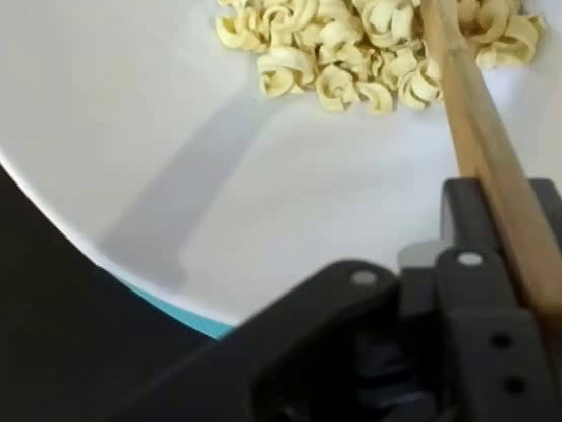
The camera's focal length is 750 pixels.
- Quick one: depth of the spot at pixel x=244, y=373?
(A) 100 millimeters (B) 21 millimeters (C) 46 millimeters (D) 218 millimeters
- (A)
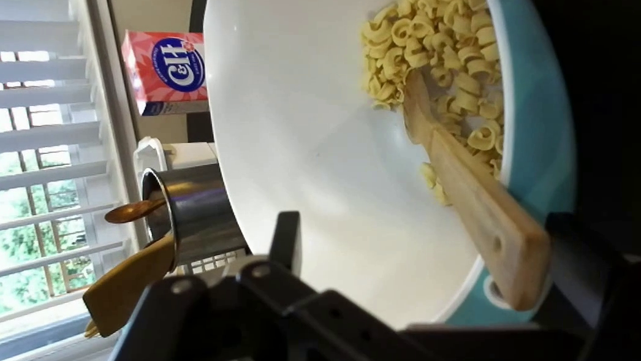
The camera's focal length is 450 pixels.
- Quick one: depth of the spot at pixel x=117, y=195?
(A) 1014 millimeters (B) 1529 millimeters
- (A)
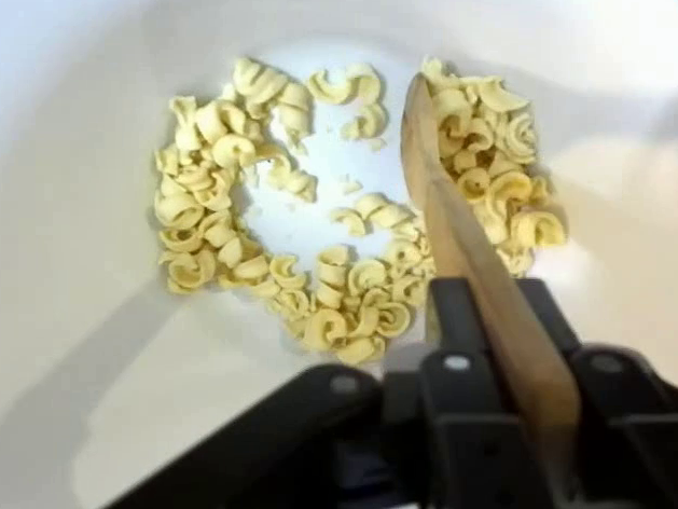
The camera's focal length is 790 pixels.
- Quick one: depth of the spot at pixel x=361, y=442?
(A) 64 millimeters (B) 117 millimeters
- (B)
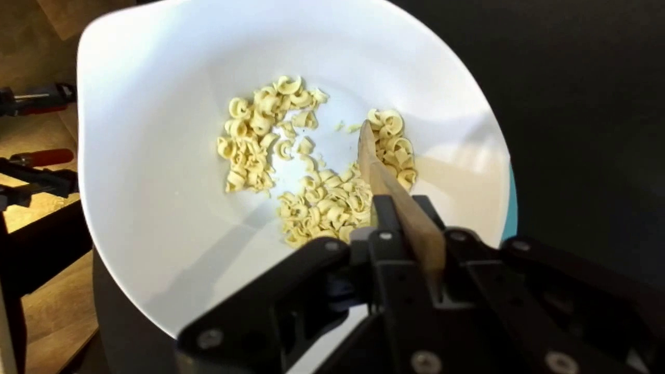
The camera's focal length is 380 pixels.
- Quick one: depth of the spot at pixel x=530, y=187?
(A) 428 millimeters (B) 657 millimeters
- (A)
